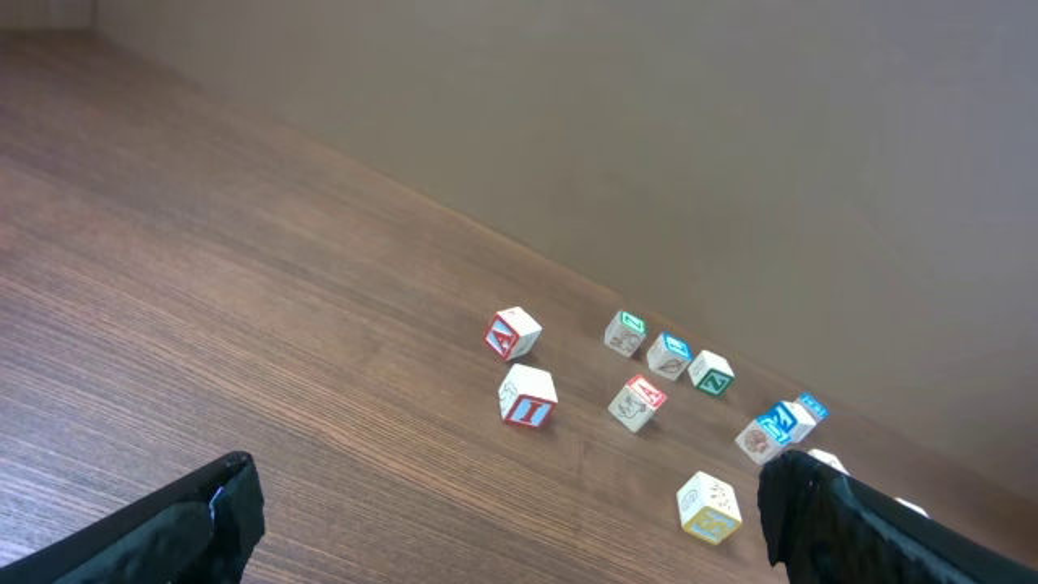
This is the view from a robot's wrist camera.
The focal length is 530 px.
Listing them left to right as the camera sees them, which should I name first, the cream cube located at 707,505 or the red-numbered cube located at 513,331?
The red-numbered cube.
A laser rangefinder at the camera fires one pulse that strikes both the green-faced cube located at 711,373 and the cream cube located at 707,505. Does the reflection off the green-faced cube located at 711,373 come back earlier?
No.
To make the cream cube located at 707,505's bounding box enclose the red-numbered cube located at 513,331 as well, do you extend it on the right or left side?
Left.
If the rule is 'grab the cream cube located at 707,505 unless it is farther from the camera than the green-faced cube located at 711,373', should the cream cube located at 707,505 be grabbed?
Yes.
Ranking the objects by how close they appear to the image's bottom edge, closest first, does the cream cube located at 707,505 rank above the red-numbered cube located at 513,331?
Yes.
